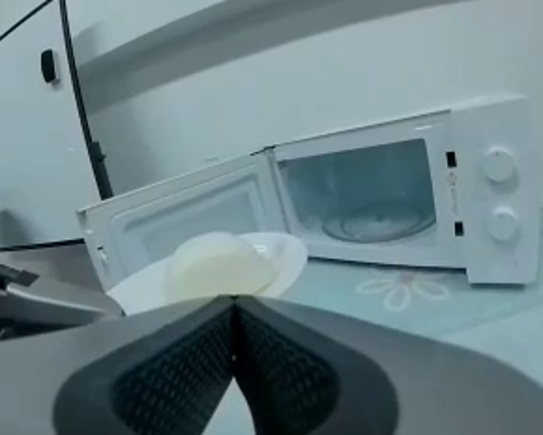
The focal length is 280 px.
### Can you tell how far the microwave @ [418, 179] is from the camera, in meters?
0.643 m.

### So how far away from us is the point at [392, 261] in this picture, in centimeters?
The point at [392, 261] sits about 48.4 cm away.

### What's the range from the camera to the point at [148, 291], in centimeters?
20.5 cm.

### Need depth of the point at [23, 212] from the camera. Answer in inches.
Approximately 36.0 in.

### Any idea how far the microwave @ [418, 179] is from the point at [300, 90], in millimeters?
It's about 503 mm.

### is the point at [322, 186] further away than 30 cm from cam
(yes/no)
Yes.

